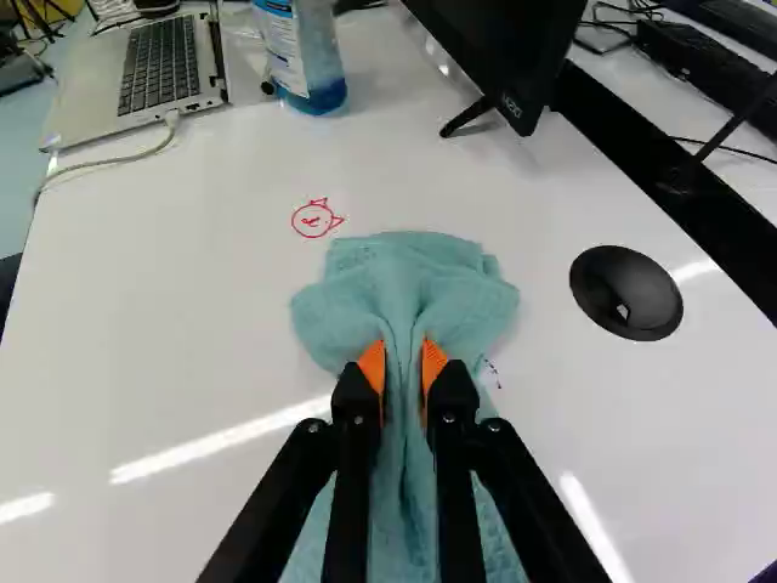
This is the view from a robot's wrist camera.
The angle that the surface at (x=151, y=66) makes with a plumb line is 90 deg.
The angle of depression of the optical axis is 61 deg.
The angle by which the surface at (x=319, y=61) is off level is 86 deg.
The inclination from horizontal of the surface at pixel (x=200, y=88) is 1 deg.
